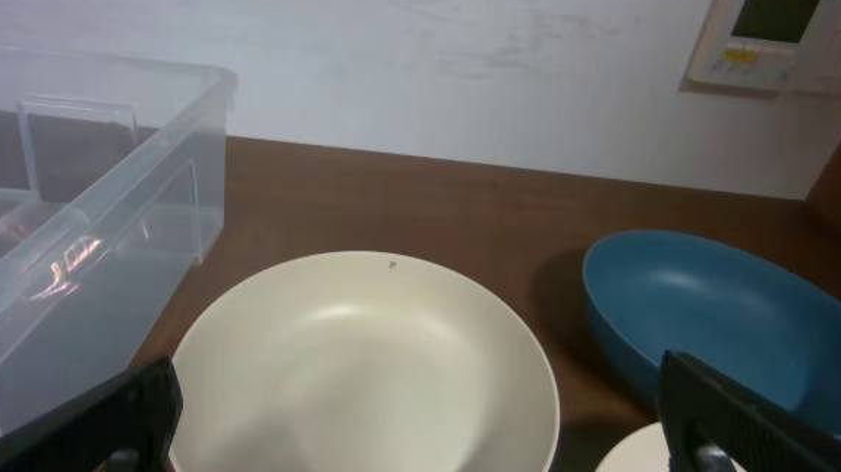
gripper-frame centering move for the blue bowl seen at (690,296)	Right 24.4 cm; down 17.0 cm
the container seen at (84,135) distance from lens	41.2 cm
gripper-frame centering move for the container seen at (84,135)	Left 28.5 cm; down 4.4 cm
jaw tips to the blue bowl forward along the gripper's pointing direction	27.0 cm
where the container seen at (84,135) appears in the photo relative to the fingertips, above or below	Above
